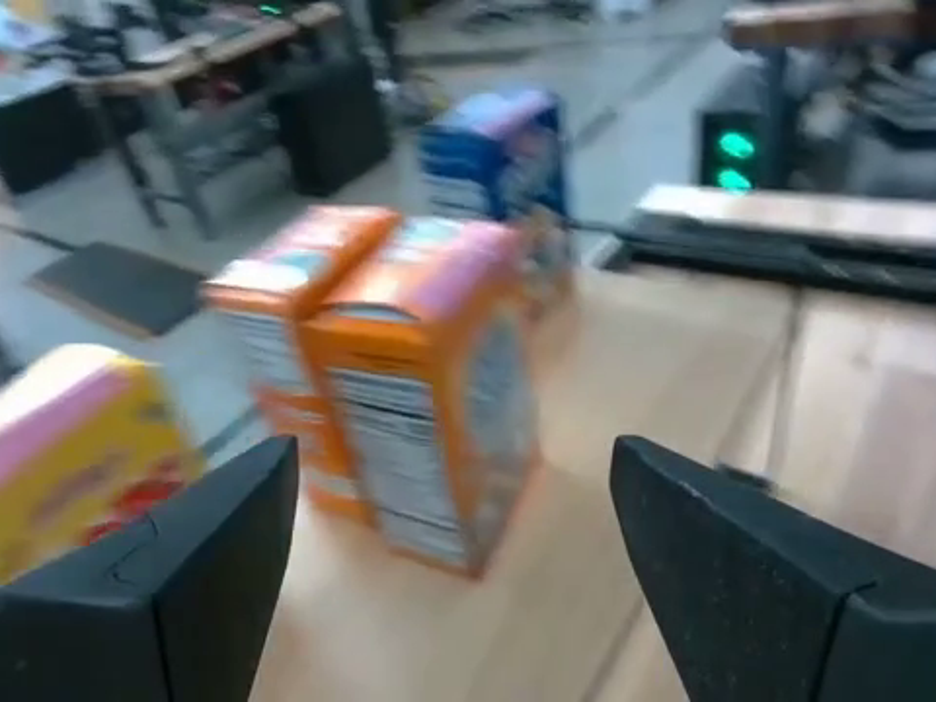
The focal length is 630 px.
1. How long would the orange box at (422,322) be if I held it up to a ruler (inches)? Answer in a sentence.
It's about 5.3 inches long.
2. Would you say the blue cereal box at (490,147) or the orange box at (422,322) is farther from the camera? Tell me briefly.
The blue cereal box, by depth.
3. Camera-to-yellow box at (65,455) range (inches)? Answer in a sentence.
I'd estimate 7.2 inches.
